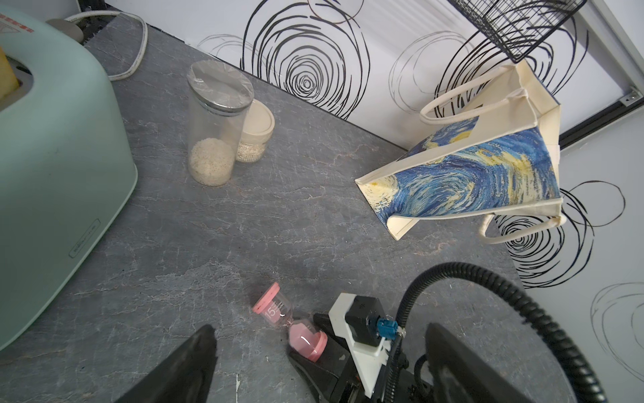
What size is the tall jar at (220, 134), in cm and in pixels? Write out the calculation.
True size ≈ 16.0 cm
Endpoints: (220, 61), (221, 184)
Apparent size = √((221 - 220)² + (184 - 61)²) = 123 px
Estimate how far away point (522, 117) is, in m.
0.314
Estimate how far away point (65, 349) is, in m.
0.214
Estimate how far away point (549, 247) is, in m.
0.673
